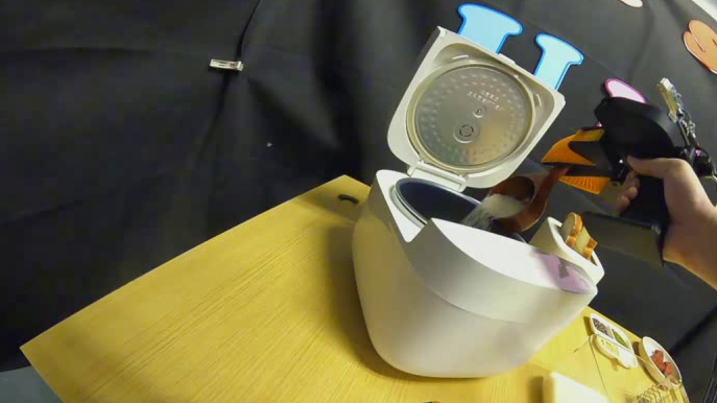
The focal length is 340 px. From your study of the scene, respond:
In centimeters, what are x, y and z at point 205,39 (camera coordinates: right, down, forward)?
(-34.9, -46.3, 65.4)

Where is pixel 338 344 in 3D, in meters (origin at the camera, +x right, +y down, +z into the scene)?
(-0.021, 0.177, 0.335)

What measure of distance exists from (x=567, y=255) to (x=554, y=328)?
24.6cm

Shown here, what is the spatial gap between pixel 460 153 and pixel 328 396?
0.43 metres

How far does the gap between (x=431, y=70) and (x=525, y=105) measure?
16.0cm

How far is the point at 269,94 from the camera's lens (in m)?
0.83

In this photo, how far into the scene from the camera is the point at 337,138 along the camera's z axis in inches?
33.74

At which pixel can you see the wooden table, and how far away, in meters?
(216,346), 0.271 meters

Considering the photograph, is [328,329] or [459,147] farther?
[459,147]

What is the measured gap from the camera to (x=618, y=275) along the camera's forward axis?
28.14 inches

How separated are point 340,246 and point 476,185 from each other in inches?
10.04

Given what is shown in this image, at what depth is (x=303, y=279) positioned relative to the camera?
42.4 cm

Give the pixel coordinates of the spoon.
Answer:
(524, 191)

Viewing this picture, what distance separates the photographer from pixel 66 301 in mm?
543

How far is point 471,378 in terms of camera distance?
344mm

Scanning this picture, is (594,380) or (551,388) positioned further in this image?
(594,380)

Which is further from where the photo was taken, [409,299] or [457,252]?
[409,299]

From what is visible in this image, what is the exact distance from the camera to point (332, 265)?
1.564 feet

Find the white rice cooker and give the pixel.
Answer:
[468, 306]

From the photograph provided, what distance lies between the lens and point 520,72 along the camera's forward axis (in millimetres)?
412
